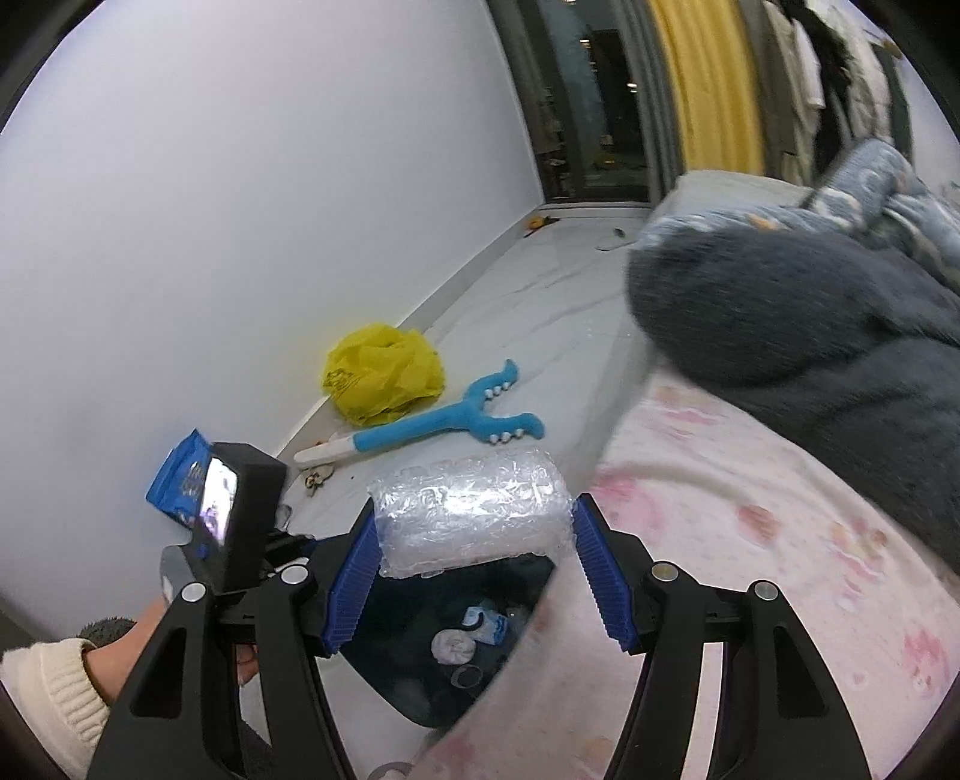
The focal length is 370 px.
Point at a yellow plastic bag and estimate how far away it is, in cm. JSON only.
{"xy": [381, 372], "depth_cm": 95.9}
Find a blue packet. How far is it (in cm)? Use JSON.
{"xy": [174, 491], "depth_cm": 59.8}
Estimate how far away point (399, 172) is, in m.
1.087
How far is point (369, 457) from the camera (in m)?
0.942
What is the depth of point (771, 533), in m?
0.145
